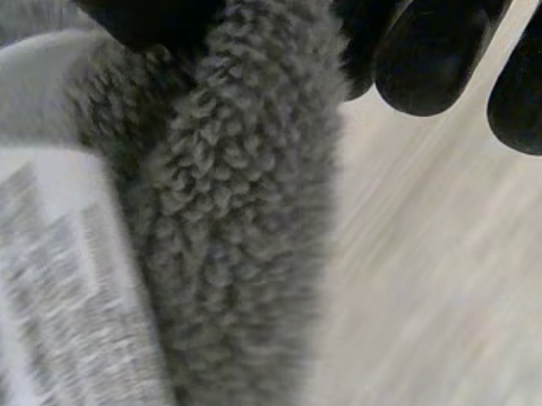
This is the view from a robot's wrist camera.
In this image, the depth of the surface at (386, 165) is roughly 62.4 centimetres.
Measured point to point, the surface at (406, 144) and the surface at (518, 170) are 11.2 centimetres apart.
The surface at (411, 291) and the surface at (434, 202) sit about 8.7 centimetres from each other.
